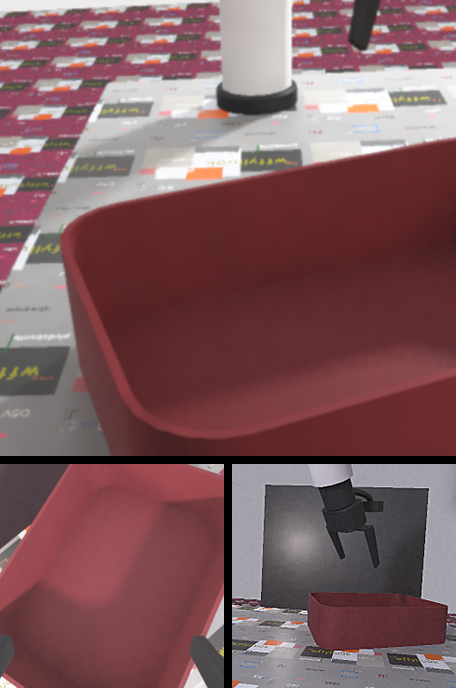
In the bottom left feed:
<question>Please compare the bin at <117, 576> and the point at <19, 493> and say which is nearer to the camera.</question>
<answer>The bin at <117, 576></answer>
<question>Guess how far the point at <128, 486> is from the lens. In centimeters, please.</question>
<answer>32.3 centimeters</answer>
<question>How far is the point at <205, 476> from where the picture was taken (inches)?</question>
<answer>9.2 inches</answer>
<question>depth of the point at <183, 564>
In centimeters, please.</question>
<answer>29.1 centimeters</answer>
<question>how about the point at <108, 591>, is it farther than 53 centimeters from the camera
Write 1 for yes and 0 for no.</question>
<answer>0</answer>
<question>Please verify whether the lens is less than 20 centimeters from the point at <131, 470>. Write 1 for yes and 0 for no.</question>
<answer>0</answer>
